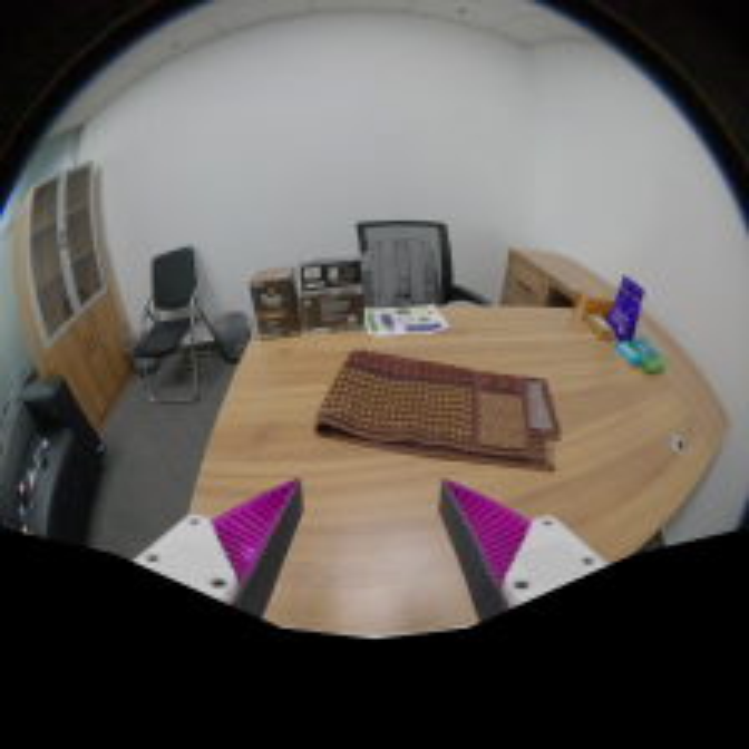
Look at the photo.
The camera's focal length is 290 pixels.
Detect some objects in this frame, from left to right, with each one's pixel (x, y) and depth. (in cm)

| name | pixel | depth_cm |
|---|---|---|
| black mesh office chair | [172, 312] | 164.1 |
| black trash bin | [232, 332] | 168.8 |
| brown cardboard box | [275, 292] | 58.2 |
| brown cardboard box | [342, 309] | 63.0 |
| brown patterned cloth | [399, 402] | 46.5 |
| black mesh office chair | [402, 262] | 107.9 |
| wooden drawer cabinet | [526, 282] | 129.4 |

